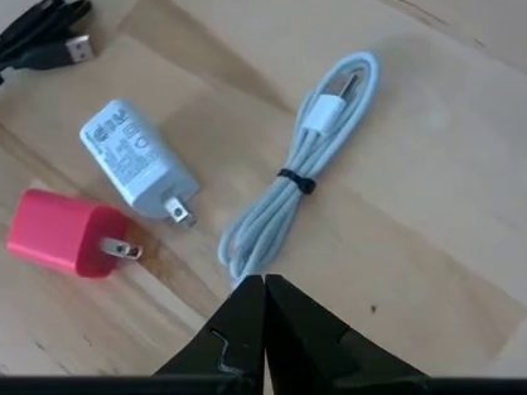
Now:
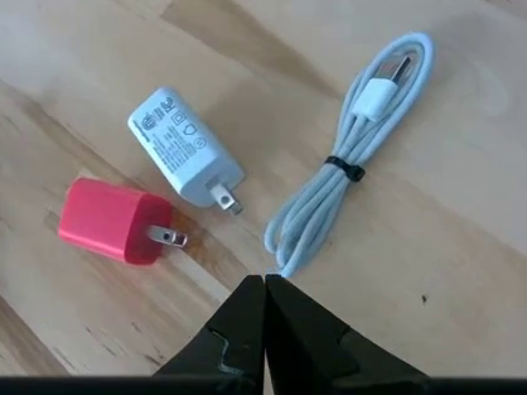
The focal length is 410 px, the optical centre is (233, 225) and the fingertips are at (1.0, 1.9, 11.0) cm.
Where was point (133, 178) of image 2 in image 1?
[86, 190]
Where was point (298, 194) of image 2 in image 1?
[252, 206]
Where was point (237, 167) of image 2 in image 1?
[192, 179]
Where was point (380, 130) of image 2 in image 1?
[330, 144]
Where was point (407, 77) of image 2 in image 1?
[355, 93]
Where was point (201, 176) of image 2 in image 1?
[154, 188]
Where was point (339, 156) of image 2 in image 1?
[291, 169]
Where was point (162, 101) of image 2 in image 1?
[114, 113]
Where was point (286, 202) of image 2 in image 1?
[241, 214]
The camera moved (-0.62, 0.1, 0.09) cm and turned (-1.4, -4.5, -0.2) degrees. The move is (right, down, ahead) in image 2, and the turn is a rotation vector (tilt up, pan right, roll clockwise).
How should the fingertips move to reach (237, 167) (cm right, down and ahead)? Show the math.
Match in image 1: (192, 179)
Lens distortion: small
Corrected for the turn = (192, 179) rotated by (1.4, 4.5, 0.2) degrees = (224, 169)
Parallax in x = 224 - 237 = -13 px
Pixels from centre = 224 - 233 = -9 px
Depth = (focal length · move right - pixels from centre · move ahead) / parallax = (410 · (-0.62) - (-9) · 0.09) / (-13) = (-254.2 - (-0.81)) / (-13) = -253.39 / (-13) = 19.5 cm
Right of the camera = (x - centre x) · depth / focal length = (237 - 233) · 19.5 / 410 = 0.2 cm
Down from the camera = (y - centre y) · depth / focal length = (167 - 225) · 19.5 / 410 = -2.8 cm
From the fingertips = (right, down, depth) - fingertips = (0.2, -2.8, 19.5) - (1.0, 1.9, 11.0) = (-0.8, -4.7, 8.5) cm
Between the fingers? no
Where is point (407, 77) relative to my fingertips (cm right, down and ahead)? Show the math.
Match in image 1: (355, 93)
Lens distortion: small, but the shift is too small to rely on once the turn is undone
Depth by eye ≈ 17.0 cm
Right of the camera = (x - centre x) · depth / focal length = (407 - 233) · 17.0 / 410 = 7.2 cm
Down from the camera = (y - centre y) · depth / focal length = (77 - 225) · 17.0 / 410 = -6.1 cm
From the fingertips = (right, down, depth) - fingertips = (7.2, -6.1, 17.0) - (1.0, 1.9, 11.0) = (6.2, -8.0, 6.0) cm
Between the fingers? no
